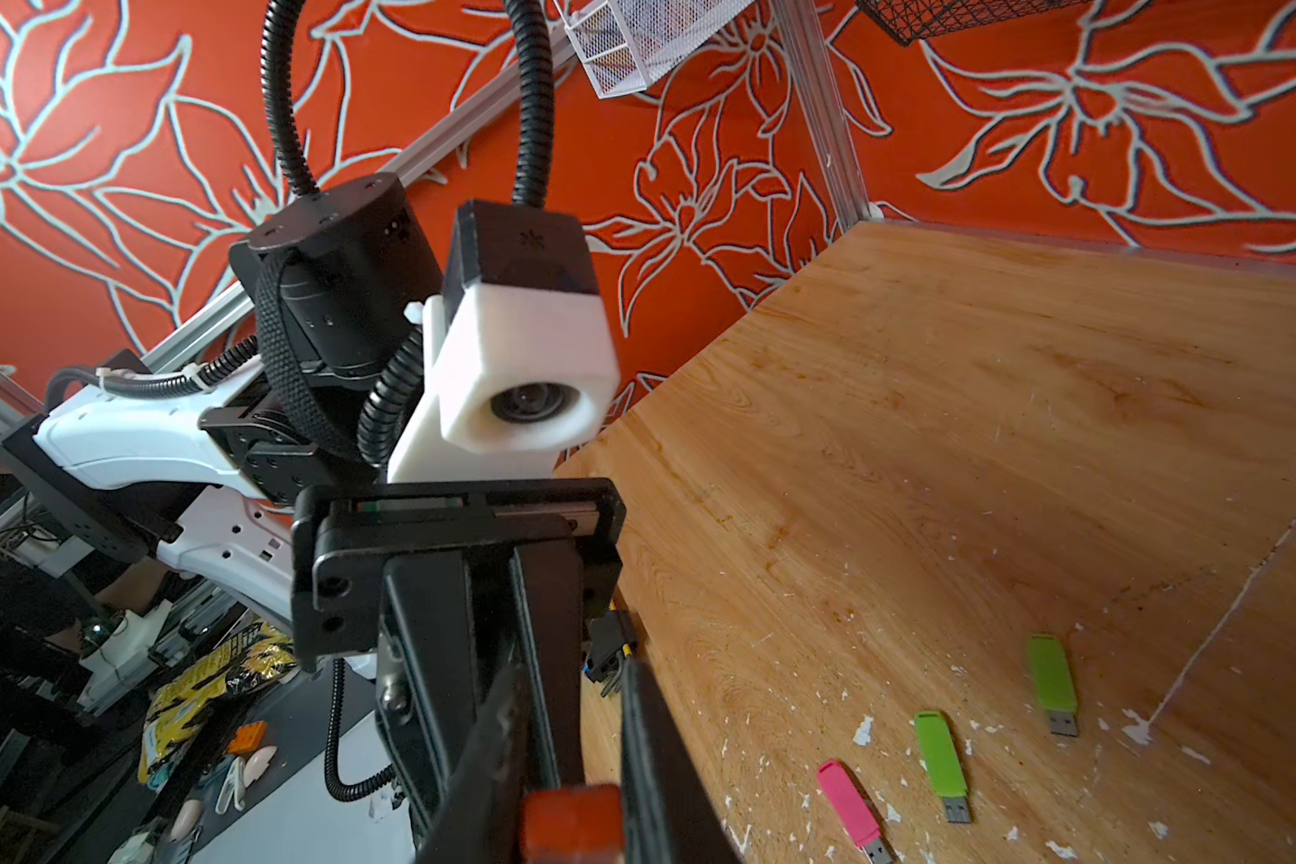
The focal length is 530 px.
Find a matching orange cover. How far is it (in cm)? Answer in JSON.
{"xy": [573, 828], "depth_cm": 6.3}
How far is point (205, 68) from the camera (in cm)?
54.6
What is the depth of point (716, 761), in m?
0.40
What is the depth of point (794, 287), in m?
0.77
